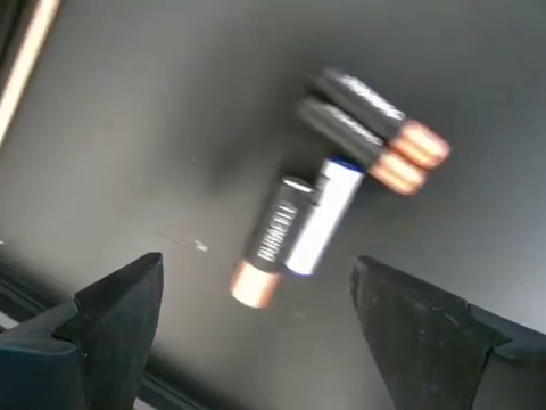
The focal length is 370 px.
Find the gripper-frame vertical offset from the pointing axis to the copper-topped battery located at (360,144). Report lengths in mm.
Go 36 mm up.

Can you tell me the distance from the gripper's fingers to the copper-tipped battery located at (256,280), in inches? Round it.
approx 1 in

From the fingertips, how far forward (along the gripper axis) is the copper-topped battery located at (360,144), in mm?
That'd be 15 mm.

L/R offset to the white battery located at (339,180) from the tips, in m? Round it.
0.03 m to the right, more or less.

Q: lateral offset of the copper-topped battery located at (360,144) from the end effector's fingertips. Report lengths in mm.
About 31 mm to the right.

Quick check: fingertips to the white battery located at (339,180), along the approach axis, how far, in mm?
Close to 17 mm.

